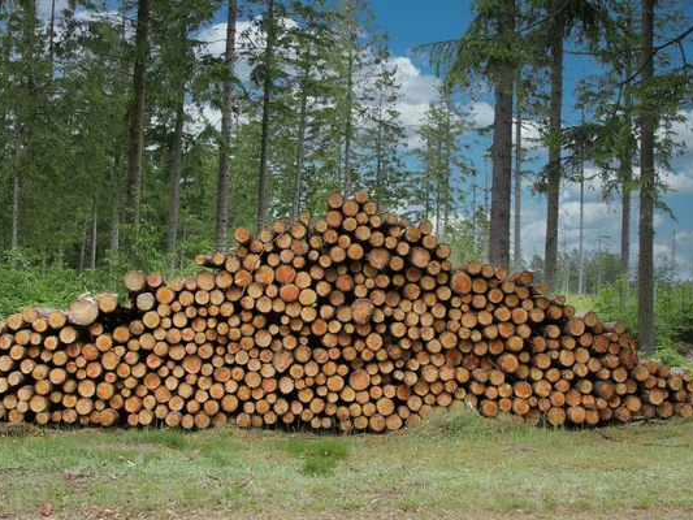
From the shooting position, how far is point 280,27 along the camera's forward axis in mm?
19966

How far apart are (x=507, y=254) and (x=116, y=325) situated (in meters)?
6.58

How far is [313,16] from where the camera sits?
21.1 metres

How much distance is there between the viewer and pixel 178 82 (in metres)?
16.5

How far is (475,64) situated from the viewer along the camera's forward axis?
12354 mm

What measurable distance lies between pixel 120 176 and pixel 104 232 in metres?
22.1

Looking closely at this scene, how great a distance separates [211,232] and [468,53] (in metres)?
27.9

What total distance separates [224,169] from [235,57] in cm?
311

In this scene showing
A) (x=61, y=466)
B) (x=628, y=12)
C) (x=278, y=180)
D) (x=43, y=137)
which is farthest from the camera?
(x=278, y=180)

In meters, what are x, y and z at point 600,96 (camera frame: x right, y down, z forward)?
(6.04, -3.88, 16.83)

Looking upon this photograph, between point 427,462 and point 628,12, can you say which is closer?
point 427,462

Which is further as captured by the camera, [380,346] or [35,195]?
[35,195]

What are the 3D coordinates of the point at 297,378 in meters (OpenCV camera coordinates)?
(-0.60, 1.45, 8.70)

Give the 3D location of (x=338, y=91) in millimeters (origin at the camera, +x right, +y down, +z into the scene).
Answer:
(-289, -6283, 26590)

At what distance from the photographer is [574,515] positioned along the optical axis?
212 inches

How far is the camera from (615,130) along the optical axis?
12.8 m

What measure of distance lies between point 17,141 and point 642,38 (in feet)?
56.3

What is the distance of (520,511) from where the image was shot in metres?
5.46

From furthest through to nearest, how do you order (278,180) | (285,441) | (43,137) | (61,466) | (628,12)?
(278,180), (43,137), (628,12), (285,441), (61,466)

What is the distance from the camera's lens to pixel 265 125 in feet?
68.4

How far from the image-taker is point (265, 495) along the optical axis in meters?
5.69

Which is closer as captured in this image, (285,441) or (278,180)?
(285,441)

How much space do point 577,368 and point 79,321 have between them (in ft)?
20.2
